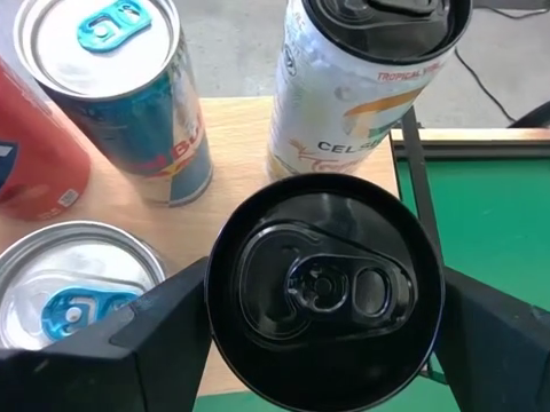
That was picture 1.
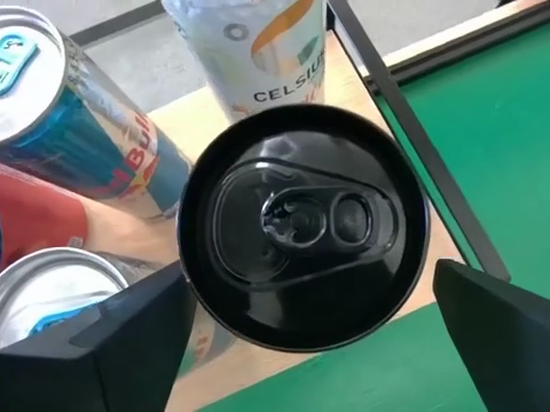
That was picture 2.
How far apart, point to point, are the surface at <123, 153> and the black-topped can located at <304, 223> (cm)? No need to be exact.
11 centimeters
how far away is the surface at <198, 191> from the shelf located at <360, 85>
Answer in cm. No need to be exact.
20 centimeters
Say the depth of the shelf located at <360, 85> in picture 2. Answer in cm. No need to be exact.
26 centimeters
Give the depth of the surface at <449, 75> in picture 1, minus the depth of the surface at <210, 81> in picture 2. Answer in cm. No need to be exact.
136 centimeters
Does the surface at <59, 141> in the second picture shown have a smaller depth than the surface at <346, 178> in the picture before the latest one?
No
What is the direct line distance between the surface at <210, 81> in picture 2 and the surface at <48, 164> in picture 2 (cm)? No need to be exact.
7 centimeters
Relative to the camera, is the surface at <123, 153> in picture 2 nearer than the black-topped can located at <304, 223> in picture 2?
No
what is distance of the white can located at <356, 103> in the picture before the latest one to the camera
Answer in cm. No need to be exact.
12 centimeters
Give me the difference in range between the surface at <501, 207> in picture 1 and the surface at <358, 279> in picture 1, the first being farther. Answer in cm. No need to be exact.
33 centimeters
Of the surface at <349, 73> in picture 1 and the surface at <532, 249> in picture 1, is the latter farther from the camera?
Yes
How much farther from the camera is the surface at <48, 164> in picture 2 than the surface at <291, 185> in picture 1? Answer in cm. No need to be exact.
4 centimeters
